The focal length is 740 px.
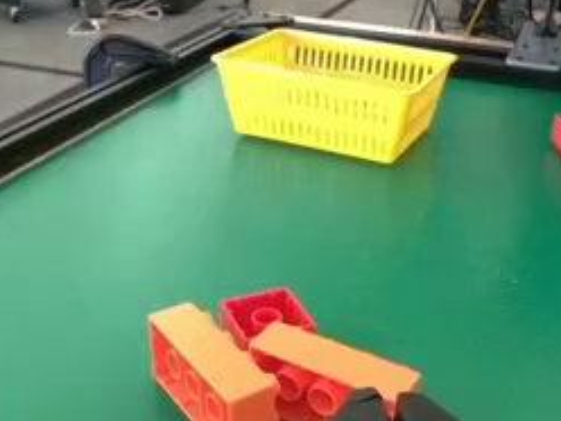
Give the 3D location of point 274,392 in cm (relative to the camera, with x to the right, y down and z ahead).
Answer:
(-0.2, 7.2, 28.5)

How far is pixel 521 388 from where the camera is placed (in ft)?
1.148

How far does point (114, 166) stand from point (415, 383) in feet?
1.130

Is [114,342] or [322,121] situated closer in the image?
[114,342]

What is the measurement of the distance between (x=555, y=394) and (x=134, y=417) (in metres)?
0.202

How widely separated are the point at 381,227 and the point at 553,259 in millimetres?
113

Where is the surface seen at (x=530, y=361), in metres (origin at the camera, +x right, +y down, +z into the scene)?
(0.131, 0.078, 0.369)

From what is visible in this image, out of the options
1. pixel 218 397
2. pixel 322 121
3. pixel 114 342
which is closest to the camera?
pixel 218 397

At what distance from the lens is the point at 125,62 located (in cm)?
72.6

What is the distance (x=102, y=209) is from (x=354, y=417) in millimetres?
431

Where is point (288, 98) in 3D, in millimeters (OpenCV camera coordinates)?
(7, -86, 587)

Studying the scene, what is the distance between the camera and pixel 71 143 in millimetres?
596

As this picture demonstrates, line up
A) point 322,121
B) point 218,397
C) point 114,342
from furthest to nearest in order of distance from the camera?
point 322,121 > point 114,342 > point 218,397

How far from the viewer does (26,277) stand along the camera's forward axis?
430 millimetres

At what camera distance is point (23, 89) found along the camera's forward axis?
2.882 meters

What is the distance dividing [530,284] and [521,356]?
0.242ft

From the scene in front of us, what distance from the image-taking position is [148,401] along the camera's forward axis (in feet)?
1.109

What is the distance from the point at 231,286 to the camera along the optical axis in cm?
43.0

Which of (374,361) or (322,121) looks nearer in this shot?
(374,361)

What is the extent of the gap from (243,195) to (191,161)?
2.66 inches

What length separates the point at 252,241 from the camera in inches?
18.57

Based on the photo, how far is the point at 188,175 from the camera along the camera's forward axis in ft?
1.807
